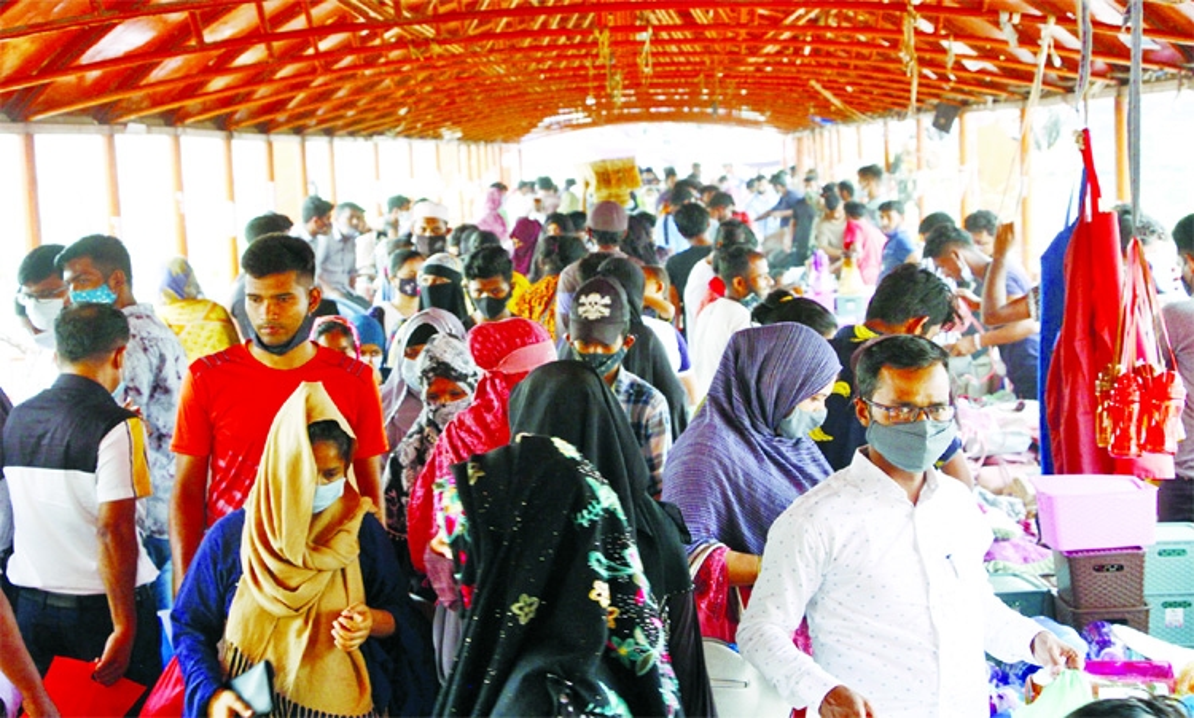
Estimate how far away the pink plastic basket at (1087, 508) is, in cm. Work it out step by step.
Edges: (1036, 511), (1157, 512)
Physical span ≈ 37.0 cm
Apparent span = √((1157 − 1036)² + (512 − 511)²) = 121 px
Focal length ≈ 1280 px
Distance = focal length × physical span / apparent span = 1280 × 37.0 / 121 = 391.4 cm
